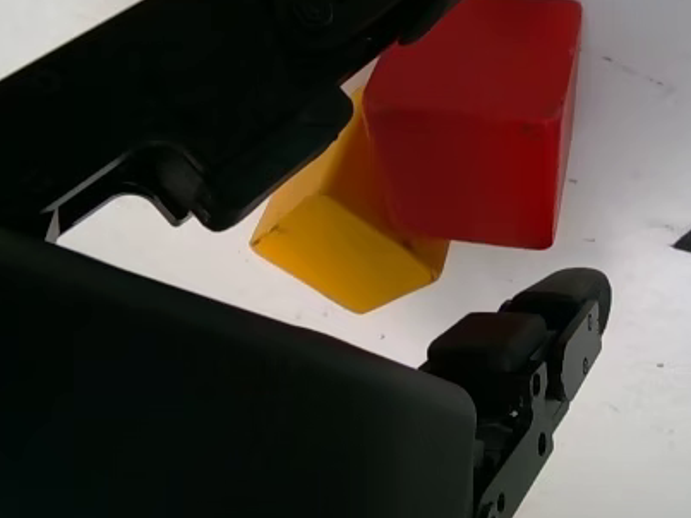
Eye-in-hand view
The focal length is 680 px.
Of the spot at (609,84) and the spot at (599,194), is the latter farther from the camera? Yes.
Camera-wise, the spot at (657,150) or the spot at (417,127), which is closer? spot at (417,127)
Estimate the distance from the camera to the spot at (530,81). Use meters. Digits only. 0.144
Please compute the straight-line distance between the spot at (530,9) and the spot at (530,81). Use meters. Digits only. 0.031
